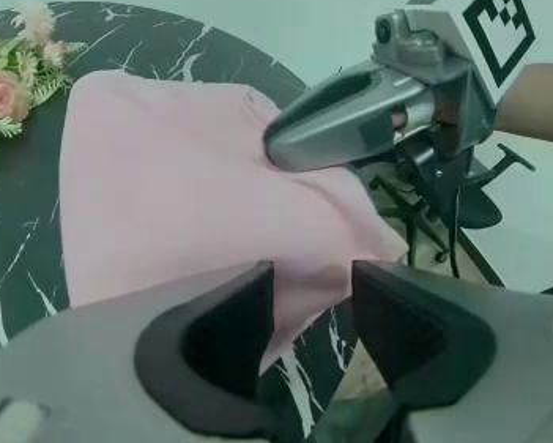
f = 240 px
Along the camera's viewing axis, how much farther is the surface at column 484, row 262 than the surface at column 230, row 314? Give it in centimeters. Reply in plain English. The distance from the camera to the surface at column 484, row 262 exceeds that to the surface at column 230, row 314 by 122.6 centimetres.
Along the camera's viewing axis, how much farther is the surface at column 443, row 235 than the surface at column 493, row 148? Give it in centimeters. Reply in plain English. The distance from the camera to the surface at column 443, row 235 exceeds that to the surface at column 493, row 148 by 33.6 centimetres.
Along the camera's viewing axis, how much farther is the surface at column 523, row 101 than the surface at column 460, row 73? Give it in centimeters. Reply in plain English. The distance from the camera to the surface at column 523, row 101 exceeds that to the surface at column 460, row 73 by 3.3 centimetres.
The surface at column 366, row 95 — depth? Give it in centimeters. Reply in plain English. Seen from the camera, the surface at column 366, row 95 lies at a depth of 11.6 centimetres.
